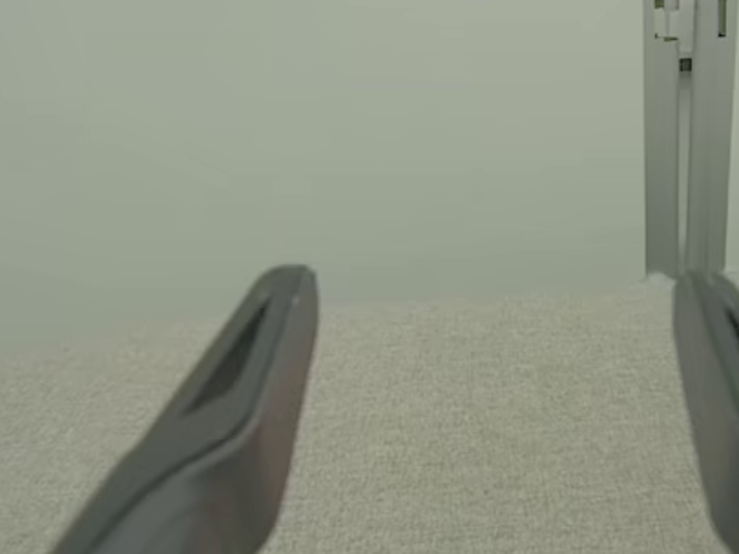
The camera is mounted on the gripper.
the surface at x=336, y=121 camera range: 0.814 m
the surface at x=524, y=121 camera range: 0.797 m
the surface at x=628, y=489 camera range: 0.341 m
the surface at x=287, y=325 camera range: 0.095 m
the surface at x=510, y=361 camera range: 0.448 m
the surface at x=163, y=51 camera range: 0.804 m
